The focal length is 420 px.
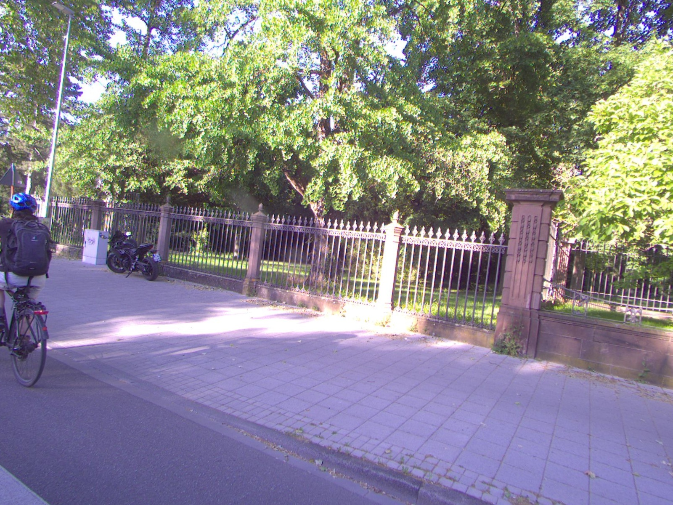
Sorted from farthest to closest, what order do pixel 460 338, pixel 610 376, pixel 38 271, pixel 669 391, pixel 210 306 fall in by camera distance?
1. pixel 210 306
2. pixel 460 338
3. pixel 610 376
4. pixel 669 391
5. pixel 38 271

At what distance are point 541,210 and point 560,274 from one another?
7971 millimetres

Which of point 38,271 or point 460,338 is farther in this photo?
point 460,338

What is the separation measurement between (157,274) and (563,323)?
938 cm

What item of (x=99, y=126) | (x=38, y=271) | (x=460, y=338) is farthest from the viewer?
(x=99, y=126)

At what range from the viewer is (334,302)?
9.01 meters

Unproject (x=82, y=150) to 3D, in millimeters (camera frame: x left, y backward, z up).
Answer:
(9686, -16136, 3732)

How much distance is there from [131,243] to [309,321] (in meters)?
6.08

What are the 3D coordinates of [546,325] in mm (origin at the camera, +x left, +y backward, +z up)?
(-3493, -6806, -1163)

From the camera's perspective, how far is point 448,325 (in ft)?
25.2

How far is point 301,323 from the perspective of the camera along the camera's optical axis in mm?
7935

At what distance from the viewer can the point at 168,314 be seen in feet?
25.0

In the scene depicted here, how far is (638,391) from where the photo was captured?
5543 mm

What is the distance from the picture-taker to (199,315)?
7.70 m

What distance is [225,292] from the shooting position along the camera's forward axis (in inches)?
411

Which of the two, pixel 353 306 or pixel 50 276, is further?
pixel 353 306

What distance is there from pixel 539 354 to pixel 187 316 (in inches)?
244

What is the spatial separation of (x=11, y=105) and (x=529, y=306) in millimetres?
28221

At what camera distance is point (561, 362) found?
6664 mm

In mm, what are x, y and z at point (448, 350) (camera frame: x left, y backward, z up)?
(-1868, -6822, -1570)

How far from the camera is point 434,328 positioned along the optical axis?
7.81m

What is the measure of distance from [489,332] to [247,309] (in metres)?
4.82
